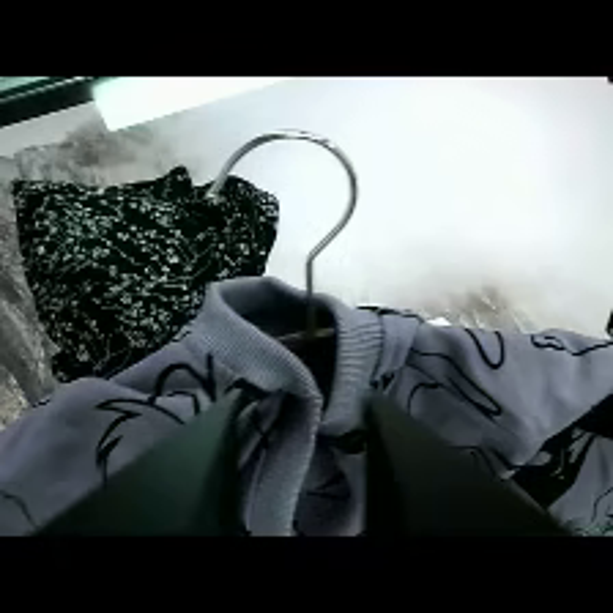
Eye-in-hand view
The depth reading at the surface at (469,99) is 91 cm.
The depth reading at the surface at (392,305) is 75 cm.
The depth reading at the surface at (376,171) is 85 cm.
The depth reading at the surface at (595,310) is 74 cm.
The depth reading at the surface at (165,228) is 71 cm.
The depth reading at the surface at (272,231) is 78 cm.
